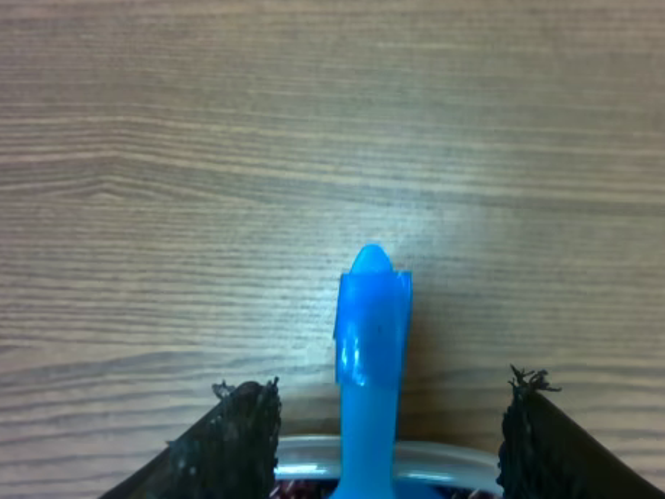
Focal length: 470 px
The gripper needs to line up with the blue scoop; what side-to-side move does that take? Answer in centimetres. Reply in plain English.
About 1.0 cm left.

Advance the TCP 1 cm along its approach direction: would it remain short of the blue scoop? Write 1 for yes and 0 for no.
1

